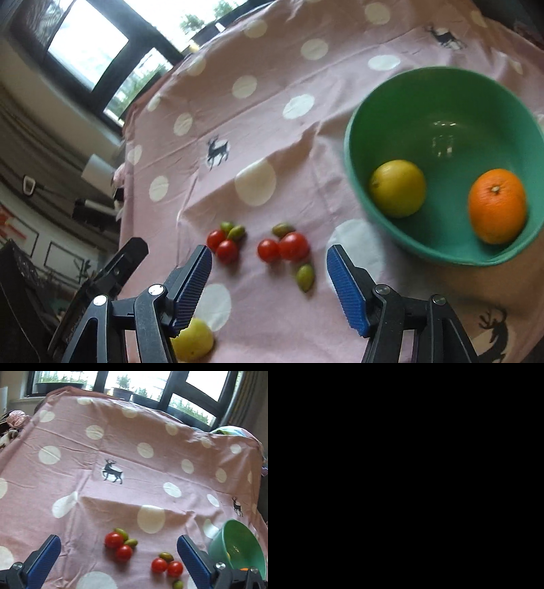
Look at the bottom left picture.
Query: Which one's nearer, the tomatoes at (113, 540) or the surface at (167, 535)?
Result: tomatoes at (113, 540)
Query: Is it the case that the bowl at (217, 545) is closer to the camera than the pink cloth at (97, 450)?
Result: Yes.
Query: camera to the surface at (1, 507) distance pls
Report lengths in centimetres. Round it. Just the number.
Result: 19
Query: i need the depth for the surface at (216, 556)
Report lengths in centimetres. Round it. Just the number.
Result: 22
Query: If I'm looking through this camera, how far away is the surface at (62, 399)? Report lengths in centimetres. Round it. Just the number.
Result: 47
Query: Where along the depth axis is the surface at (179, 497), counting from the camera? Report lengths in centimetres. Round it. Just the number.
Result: 42
